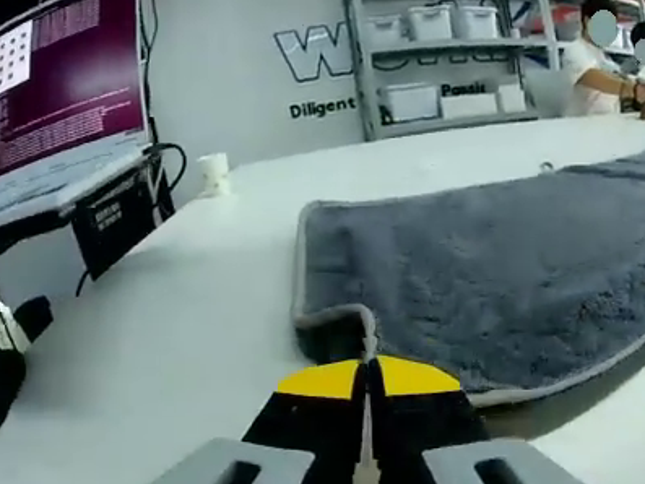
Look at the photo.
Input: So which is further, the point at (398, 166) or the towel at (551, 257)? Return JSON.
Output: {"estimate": "point at (398, 166)"}
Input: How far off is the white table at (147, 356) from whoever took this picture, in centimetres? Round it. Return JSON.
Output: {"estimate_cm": 21}
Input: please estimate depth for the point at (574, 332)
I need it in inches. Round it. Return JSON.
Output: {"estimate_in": 5}
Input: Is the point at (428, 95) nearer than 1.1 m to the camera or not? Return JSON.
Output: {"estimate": false}
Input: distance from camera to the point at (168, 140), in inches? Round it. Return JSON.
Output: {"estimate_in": 103}
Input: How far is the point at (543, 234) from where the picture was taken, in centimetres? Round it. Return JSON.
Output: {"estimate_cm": 24}
